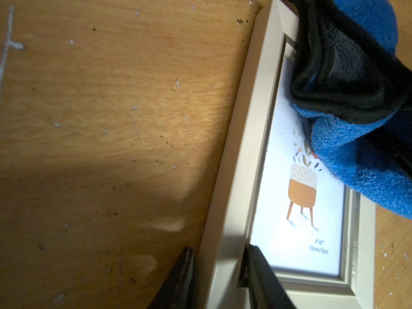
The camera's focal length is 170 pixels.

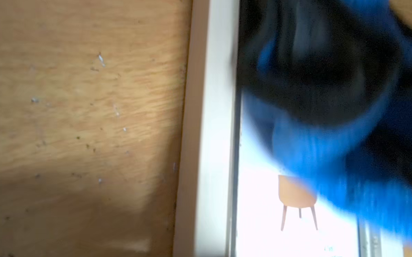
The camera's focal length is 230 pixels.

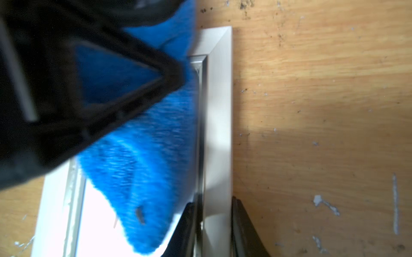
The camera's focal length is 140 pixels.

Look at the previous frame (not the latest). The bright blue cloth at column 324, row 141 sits 9.4 cm from the camera.
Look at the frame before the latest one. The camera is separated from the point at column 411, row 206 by 9.9 cm.
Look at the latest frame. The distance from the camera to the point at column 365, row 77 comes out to 9.8 cm.
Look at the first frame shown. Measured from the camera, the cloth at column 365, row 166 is 11.4 cm away.
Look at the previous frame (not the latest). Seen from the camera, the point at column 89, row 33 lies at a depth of 9.5 cm.
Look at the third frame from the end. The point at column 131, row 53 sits 9.7 cm from the camera.
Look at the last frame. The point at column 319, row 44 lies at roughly 10.6 cm from the camera.
